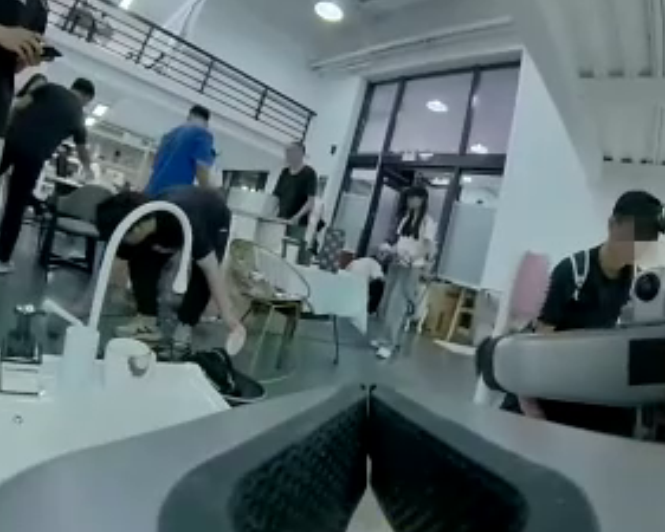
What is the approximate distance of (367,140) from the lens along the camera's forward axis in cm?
661.4

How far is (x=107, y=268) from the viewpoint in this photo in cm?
54.5

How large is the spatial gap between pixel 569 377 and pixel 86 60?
6.770 metres

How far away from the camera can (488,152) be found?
16.110 feet

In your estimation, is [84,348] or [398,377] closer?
[84,348]

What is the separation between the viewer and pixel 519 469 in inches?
2.48

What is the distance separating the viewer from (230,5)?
563.8cm

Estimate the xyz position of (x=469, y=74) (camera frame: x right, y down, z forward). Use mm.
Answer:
(2332, -3226, 5224)

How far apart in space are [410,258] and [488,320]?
5.940 feet

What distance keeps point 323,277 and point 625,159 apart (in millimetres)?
3831

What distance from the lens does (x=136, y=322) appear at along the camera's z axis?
216.6 centimetres

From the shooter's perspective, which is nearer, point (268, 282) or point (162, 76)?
point (268, 282)

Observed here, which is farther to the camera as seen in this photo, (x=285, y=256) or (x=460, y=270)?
(x=460, y=270)

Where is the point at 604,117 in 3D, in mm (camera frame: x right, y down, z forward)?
(2527, -1311, 2580)

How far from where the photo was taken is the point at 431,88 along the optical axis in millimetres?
5754

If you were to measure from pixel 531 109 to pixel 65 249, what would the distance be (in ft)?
19.197

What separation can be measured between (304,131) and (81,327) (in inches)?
290.60

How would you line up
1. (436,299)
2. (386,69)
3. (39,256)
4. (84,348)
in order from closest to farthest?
(84,348) → (39,256) → (436,299) → (386,69)

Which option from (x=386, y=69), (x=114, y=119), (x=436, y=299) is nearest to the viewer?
(x=436, y=299)

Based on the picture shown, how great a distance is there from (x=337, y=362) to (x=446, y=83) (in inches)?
207.23

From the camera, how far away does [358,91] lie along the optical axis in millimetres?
6656

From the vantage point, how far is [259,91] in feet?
20.758

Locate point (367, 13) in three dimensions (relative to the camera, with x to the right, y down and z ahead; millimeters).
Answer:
(594, -4571, 5437)
